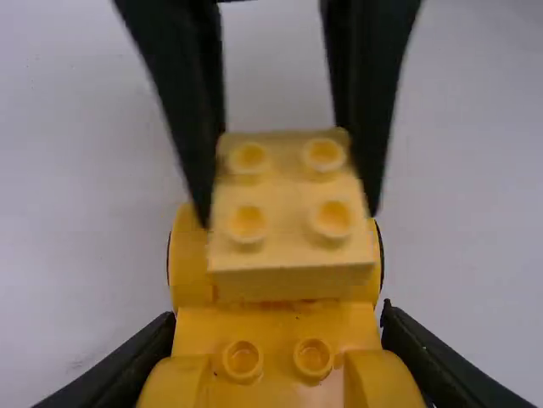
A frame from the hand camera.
Up or down from the gripper's aim in the wrist cam: how far to the pale yellow block @ (288, 204), in cm?
4.3 centimetres up in the tool frame.

